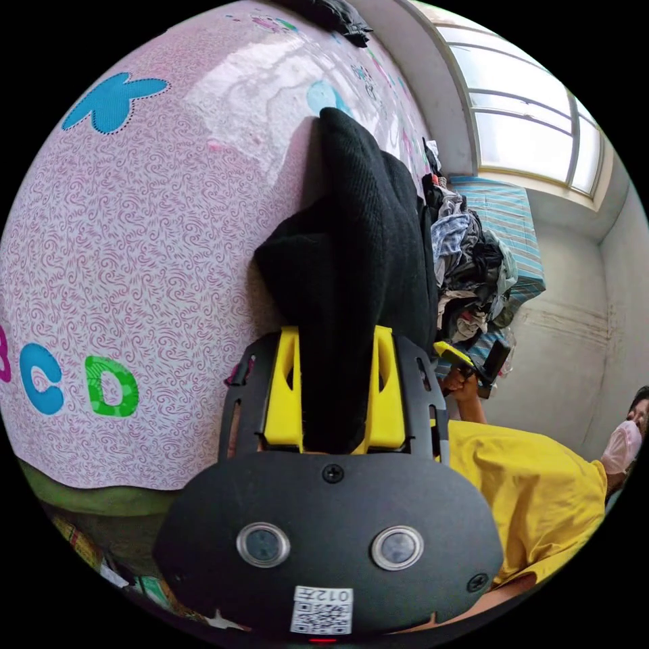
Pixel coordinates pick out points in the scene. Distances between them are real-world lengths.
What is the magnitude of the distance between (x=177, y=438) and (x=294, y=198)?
0.256 m

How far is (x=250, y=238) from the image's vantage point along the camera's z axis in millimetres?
149

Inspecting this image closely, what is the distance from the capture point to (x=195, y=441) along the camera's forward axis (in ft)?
0.395

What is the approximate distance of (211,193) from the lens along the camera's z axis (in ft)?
0.367

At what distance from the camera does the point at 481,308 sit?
109.2cm

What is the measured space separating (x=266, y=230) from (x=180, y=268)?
0.086m

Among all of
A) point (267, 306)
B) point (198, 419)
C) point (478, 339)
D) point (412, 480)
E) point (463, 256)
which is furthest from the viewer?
point (478, 339)

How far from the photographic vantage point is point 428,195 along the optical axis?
79.8 cm

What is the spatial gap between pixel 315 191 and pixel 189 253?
170 mm

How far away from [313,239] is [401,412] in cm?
14.1

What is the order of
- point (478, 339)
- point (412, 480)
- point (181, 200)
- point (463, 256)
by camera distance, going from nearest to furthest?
point (412, 480) < point (181, 200) < point (463, 256) < point (478, 339)

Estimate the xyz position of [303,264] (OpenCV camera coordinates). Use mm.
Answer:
(-21, -54, 149)

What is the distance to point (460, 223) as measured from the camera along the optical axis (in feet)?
2.557

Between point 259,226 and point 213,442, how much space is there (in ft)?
0.670

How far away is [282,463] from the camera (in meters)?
0.049

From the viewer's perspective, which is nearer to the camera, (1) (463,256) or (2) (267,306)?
(2) (267,306)

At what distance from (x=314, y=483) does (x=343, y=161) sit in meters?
0.246

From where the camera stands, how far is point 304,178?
7.17 inches

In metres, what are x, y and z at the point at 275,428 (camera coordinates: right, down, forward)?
(-0.020, 0.037, 0.065)

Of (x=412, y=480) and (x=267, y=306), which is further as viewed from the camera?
(x=267, y=306)

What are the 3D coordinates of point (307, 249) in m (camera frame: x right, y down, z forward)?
(-0.018, -0.066, 0.147)

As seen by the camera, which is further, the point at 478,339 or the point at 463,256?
the point at 478,339

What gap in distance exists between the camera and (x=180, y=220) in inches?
3.93
